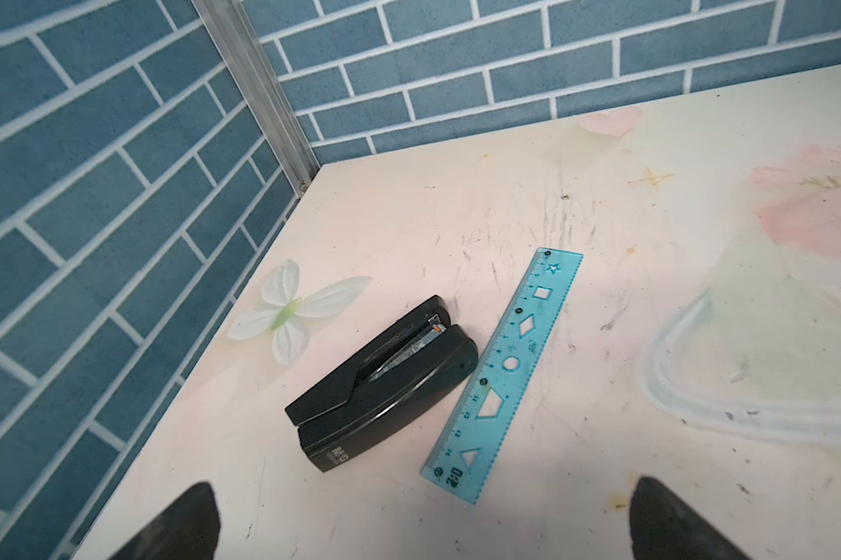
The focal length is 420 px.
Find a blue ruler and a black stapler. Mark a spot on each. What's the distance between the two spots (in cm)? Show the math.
Blue ruler: at (505, 374), depth ≈ 22.5 cm
Black stapler: at (382, 385), depth ≈ 21.6 cm
Gap across the image ≈ 6.5 cm
Depth gap = 22.5 - 21.6 = 0.9 cm
Total distance = sqrt(gap across the image^2 + depth gap^2) = sqrt(6.5^2 + 0.9^2) = 6.6 cm
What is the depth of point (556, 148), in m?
0.380
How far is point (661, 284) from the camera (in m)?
0.238
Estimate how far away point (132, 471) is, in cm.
25.1
